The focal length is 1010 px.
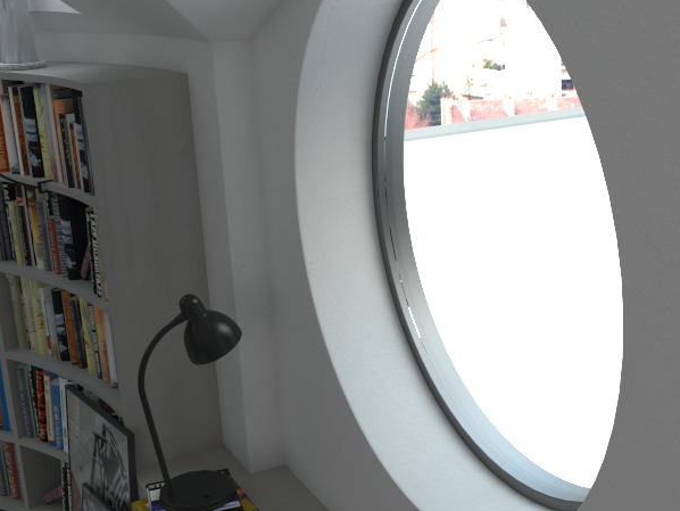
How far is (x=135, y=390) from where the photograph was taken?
3562 millimetres

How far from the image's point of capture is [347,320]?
310cm

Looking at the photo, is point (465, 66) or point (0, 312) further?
point (465, 66)

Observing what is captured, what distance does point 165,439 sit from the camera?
3.66 meters

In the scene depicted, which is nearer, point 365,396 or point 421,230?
point 365,396

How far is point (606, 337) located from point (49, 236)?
16768 millimetres

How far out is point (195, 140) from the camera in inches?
136

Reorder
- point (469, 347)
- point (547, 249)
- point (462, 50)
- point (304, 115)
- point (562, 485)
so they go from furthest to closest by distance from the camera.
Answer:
point (462, 50), point (547, 249), point (469, 347), point (562, 485), point (304, 115)

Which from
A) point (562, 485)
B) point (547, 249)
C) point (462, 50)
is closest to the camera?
point (562, 485)

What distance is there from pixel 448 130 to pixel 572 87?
34.8ft

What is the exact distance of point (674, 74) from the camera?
155 cm

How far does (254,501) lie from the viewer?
335 cm

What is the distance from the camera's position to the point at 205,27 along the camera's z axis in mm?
2970

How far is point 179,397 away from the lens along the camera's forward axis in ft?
12.0

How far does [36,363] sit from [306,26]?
6.73ft

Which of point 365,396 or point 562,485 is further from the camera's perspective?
point 562,485

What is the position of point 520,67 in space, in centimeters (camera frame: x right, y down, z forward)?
(527, -549, 2917)

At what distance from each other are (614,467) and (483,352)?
17.5 metres

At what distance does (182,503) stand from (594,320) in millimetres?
17387

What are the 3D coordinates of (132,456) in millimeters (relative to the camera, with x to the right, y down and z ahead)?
(-716, 696, 3540)

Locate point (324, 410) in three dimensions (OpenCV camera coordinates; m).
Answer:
(-0.05, 0.48, 3.15)

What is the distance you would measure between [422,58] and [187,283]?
85.3 feet

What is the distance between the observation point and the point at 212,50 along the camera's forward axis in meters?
3.13
